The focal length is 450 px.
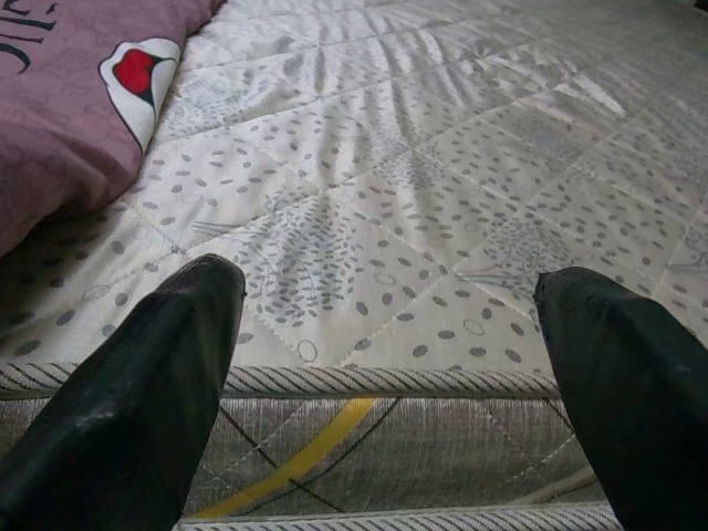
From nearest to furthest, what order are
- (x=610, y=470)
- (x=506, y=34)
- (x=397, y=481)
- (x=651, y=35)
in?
(x=610, y=470) < (x=397, y=481) < (x=506, y=34) < (x=651, y=35)

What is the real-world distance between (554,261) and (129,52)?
325 mm

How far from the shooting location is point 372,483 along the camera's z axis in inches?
7.86

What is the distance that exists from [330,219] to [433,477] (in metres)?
0.149

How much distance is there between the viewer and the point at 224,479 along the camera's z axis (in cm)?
18.5

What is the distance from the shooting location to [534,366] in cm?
21.7

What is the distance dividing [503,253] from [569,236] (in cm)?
6.3

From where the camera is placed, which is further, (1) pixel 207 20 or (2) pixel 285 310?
(1) pixel 207 20

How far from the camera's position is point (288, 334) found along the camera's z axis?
0.668 feet

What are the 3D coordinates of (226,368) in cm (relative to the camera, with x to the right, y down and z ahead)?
(-2.6, 2.2, 9.2)

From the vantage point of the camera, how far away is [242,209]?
0.865 feet

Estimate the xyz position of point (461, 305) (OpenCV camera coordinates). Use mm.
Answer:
(56, 24, 239)

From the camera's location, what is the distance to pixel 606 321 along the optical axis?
0.075 m

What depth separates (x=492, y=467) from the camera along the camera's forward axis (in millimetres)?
207

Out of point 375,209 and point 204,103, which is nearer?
point 375,209

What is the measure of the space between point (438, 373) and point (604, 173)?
0.291m

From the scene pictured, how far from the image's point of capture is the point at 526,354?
222 millimetres

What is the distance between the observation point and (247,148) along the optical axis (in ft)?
1.029

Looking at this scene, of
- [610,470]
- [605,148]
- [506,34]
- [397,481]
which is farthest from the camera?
[506,34]

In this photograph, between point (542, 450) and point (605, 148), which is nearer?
point (542, 450)

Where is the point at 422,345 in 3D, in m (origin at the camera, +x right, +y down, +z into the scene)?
(0.032, 0.040, 0.214)

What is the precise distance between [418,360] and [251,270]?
9.3 centimetres

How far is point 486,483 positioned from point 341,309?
0.106 meters
